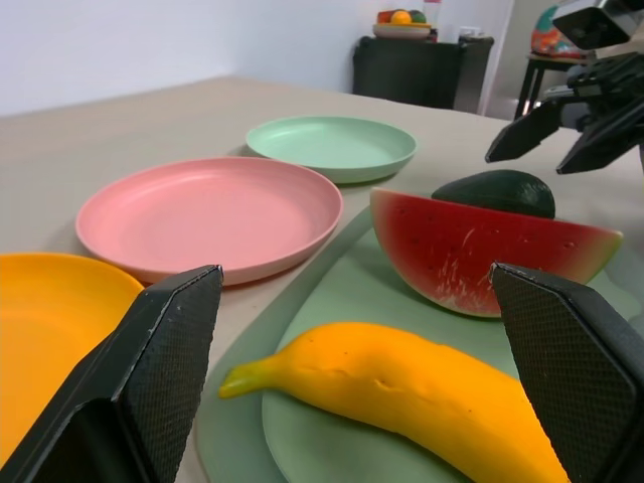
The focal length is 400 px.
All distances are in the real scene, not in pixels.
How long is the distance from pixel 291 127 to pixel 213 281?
43.1 cm

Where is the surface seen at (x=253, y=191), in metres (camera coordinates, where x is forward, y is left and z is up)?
(0.329, 0.057, 0.043)

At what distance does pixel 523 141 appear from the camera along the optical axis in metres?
0.281

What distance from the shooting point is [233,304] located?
0.684 ft

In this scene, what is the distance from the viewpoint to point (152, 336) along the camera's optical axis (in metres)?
0.062

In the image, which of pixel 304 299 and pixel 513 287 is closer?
pixel 513 287

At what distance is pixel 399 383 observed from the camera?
10.6 cm

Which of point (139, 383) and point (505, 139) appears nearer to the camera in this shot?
point (139, 383)

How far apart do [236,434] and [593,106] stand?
24.8cm

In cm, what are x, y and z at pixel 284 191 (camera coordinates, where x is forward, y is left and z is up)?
(32.6, 3.1, 4.2)

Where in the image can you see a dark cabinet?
(419,69)

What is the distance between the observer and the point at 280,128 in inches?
19.05

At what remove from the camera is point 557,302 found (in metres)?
0.073

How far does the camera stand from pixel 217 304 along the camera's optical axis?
3.88 inches

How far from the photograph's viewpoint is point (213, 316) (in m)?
0.095

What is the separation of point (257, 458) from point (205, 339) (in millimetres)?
62

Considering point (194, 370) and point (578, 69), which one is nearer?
point (194, 370)
